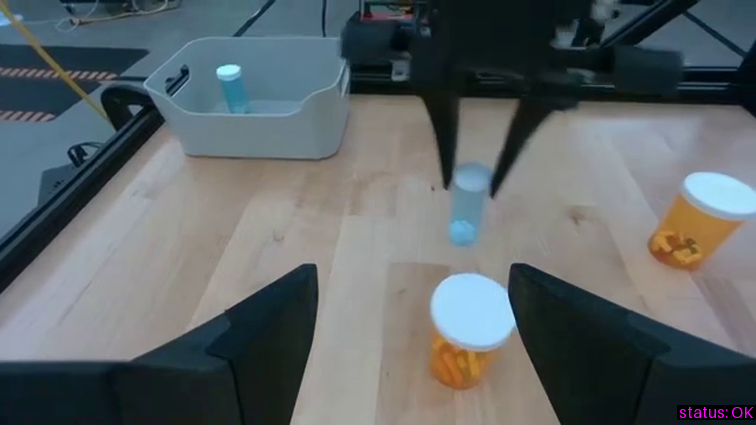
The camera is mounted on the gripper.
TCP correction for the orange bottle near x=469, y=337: 34 mm to the right; 67 mm down
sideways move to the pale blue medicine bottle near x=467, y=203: 48 mm to the right
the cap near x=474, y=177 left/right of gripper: Right
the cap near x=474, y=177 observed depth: 253 mm
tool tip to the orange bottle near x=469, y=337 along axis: 64 mm
